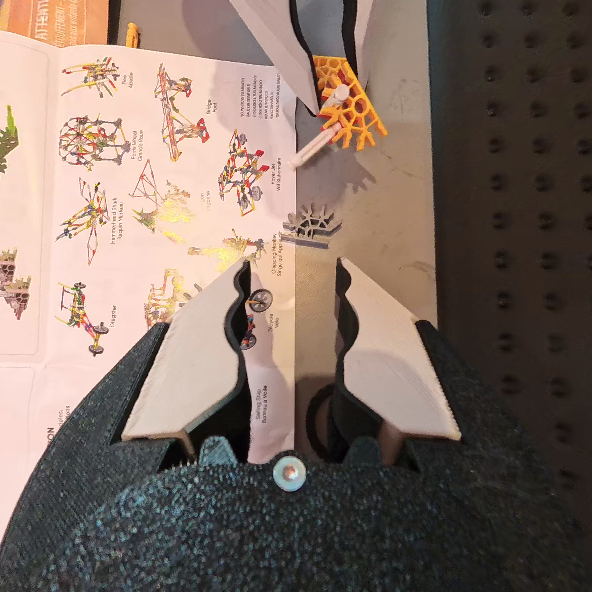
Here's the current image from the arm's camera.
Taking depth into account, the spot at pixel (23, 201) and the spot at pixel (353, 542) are 224 mm apart.
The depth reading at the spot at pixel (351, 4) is 116 mm.
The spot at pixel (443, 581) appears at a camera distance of 40 mm.
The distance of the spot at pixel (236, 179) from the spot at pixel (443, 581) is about 183 mm.
